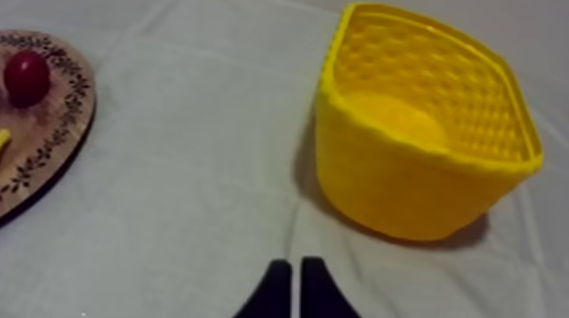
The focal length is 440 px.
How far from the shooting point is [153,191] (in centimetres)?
33.1

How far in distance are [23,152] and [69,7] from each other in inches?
10.82

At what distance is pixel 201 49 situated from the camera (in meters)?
0.484

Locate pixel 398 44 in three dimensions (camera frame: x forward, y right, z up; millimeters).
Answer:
(437, 116, 119)

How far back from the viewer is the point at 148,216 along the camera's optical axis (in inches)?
12.35

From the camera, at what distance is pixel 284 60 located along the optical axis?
0.499m

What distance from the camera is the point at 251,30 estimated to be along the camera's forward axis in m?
0.535

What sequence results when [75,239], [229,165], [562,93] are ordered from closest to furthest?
[75,239]
[229,165]
[562,93]

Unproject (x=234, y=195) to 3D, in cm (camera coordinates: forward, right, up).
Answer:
(34.4, -3.9, -2.9)

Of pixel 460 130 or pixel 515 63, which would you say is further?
pixel 515 63

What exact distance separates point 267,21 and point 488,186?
0.383 m

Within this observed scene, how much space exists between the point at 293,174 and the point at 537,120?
38.2cm

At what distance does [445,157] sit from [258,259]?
14.6 cm

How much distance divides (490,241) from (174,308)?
27.4 centimetres

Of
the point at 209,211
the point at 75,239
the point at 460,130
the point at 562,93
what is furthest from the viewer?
the point at 562,93

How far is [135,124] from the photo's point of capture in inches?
14.93

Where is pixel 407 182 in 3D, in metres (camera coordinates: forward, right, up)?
(0.285, 0.081, -0.015)

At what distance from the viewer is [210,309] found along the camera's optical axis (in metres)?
0.272

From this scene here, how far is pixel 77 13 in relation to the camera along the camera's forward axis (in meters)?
0.502

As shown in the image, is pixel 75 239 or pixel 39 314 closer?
pixel 39 314

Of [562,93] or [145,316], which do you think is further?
[562,93]

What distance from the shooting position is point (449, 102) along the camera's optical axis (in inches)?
17.77

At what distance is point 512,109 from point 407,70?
0.421 feet
